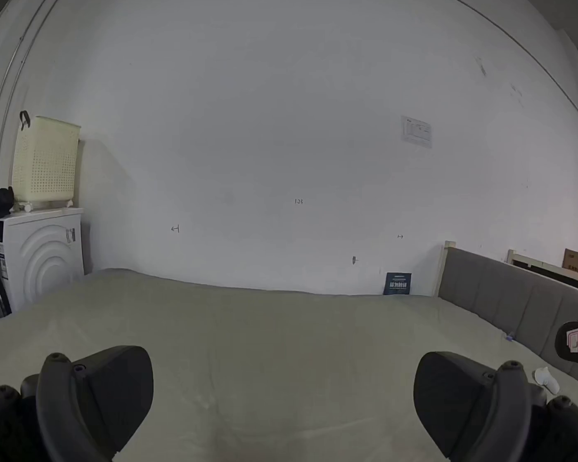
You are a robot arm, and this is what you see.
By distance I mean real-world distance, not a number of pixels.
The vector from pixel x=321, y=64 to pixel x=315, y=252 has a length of 108.4 cm.
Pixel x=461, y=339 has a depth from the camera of 70.1 cm.
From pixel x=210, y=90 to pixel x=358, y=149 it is 87.9 cm.
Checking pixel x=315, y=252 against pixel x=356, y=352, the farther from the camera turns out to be pixel x=315, y=252.
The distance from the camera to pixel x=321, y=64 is 112.7 cm.
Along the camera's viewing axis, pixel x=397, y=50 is 113.8 cm out.
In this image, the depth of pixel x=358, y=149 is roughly 120.1 cm.
